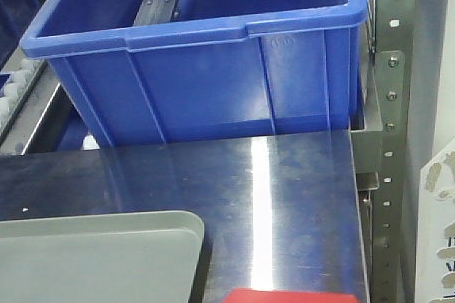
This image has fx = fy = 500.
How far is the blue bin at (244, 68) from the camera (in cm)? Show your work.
Physical size ≈ 31.4 cm
Edge pixels: (53, 68), (357, 68)
Size in the image = 357 − 53 = 304 px
Depth = focal length × physical size ÷ size in the image = 500 × 31.4 ÷ 304 = 51.6 cm
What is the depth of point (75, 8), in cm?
58.5
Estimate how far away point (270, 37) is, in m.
0.49
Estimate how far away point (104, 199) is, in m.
0.53
